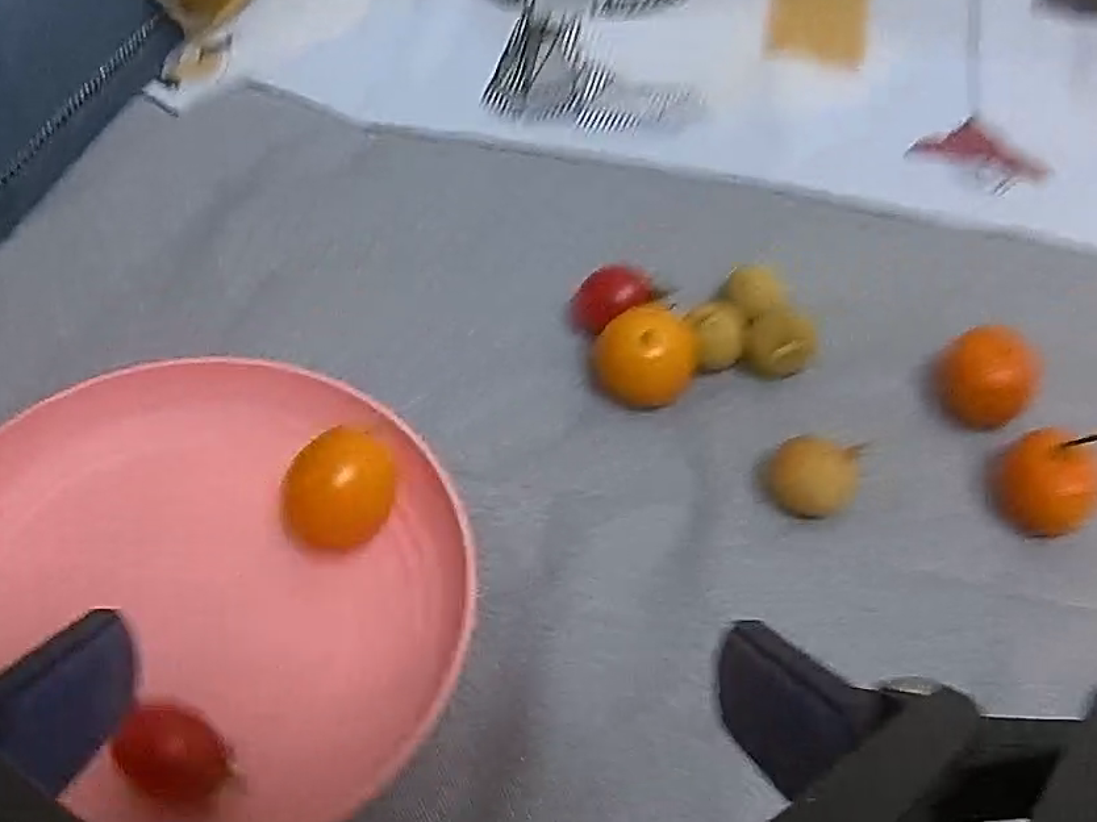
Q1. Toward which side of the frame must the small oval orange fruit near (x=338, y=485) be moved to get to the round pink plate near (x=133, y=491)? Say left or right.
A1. Left

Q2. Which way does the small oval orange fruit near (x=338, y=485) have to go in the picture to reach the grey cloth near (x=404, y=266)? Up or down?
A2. Up

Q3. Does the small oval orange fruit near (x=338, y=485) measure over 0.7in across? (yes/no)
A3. Yes

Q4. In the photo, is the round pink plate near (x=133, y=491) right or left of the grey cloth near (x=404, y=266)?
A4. Left

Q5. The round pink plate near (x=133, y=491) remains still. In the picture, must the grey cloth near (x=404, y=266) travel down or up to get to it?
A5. Down

